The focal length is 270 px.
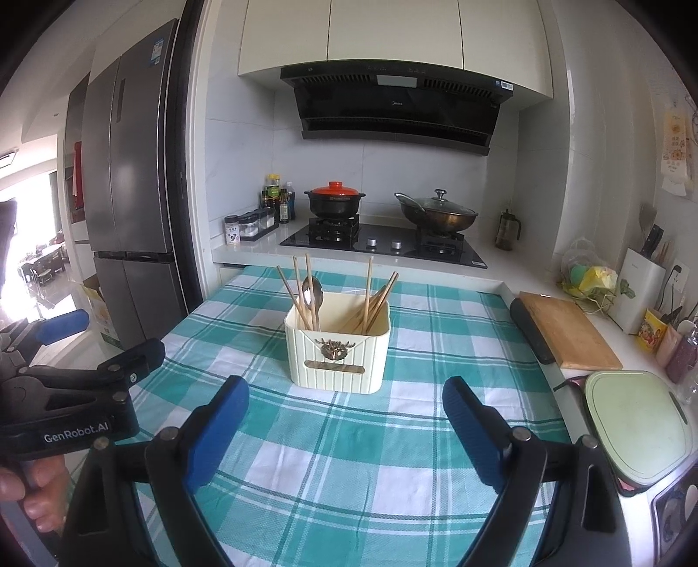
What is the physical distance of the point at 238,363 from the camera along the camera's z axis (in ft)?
1.61

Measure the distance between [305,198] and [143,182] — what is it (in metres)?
0.83

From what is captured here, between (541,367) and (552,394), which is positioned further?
(541,367)

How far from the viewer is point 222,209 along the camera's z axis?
3.058ft

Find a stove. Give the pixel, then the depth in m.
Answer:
[384,244], 0.999 m

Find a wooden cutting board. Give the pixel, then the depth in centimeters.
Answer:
(567, 336), 45.2 centimeters

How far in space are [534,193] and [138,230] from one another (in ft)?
5.63

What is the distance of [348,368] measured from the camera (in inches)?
16.37

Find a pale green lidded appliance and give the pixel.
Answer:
[632,423]

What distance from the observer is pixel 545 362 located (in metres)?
0.44

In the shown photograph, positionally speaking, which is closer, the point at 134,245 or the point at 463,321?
the point at 463,321

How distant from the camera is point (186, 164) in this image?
27.61 inches

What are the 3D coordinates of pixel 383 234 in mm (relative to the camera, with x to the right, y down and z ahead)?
(168, -290, 1124)

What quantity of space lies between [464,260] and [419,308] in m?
0.34

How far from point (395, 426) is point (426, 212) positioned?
0.75m

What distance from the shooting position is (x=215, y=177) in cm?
84.3

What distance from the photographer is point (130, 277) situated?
1.02m

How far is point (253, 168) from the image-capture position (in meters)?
1.09

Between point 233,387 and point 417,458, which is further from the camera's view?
point 417,458

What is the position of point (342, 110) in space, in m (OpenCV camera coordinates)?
(-0.008, -0.841, 0.962)

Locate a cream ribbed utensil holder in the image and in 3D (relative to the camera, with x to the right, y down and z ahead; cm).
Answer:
(336, 357), at (-1.3, 8.5, 40.4)

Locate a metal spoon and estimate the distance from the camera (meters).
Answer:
(318, 292), 0.489 meters
